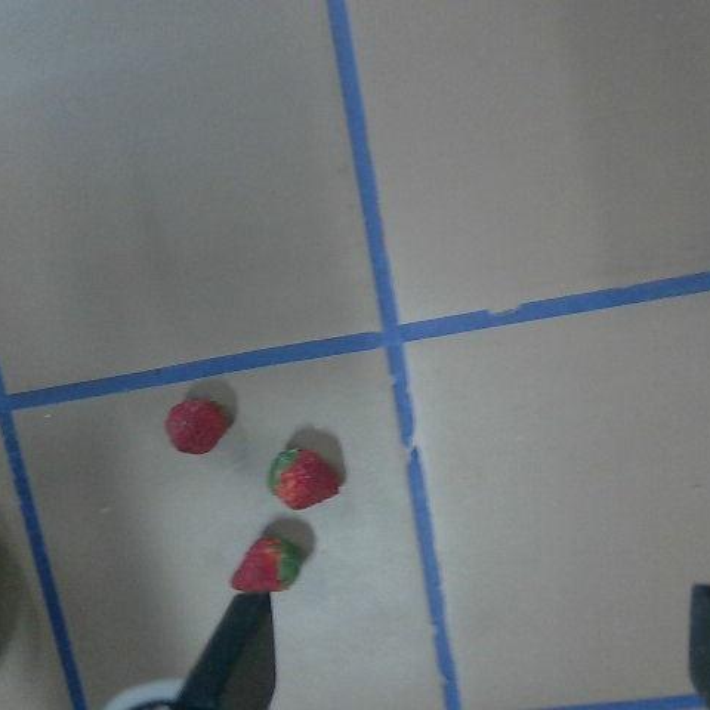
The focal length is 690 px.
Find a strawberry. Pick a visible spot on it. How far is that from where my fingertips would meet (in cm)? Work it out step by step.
Where the fingertips would meet: pixel (477, 605), depth ≈ 16.0 cm
Strawberry: pixel (302, 479), depth ≈ 36.4 cm
Ahead = object depth - fingertip depth = 36.4 - 16.0 = 20.4 cm
Right of the fingertips ≈ -7.7 cm
Down from the fingertips ≈ 0.7 cm
Straight-line distance = √(ahead² + right² + down²) = √(20.4² + (-7.7)² + 0.7²) = 21.8 cm
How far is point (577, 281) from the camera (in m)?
0.358
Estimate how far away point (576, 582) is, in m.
0.384
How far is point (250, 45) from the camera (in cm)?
35.6
